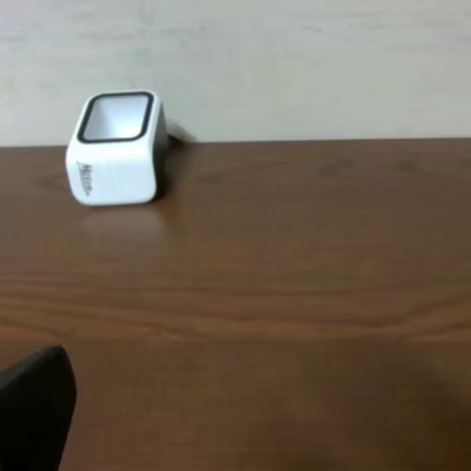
The remaining forward travel before the fingers are even with the white rounded barcode scanner at column 119, row 142 is 36.5 centimetres.
In the photo, the white rounded barcode scanner at column 119, row 142 is found to the left of the gripper.
